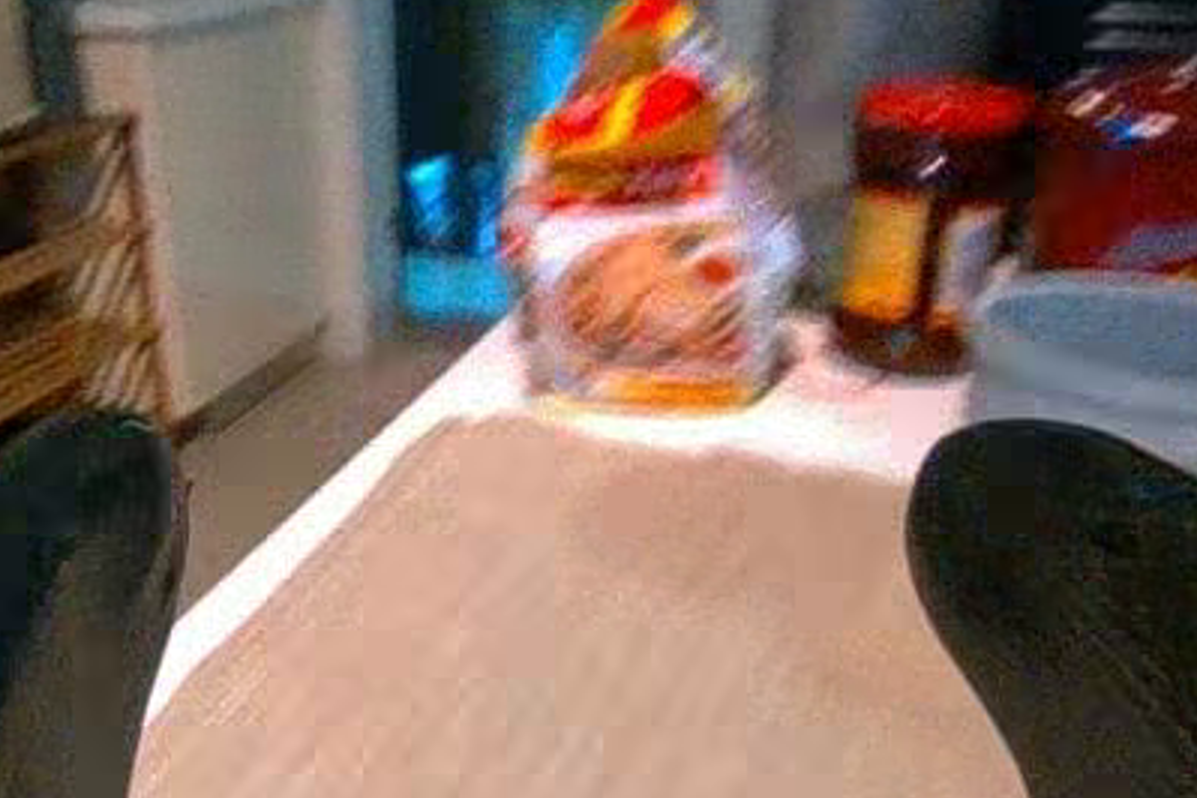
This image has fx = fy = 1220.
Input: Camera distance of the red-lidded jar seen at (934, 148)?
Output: It's 43.9 centimetres away.
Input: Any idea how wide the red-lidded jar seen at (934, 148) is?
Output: Around 5.3 centimetres across.
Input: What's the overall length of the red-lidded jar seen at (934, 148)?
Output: It's about 11.1 centimetres long.
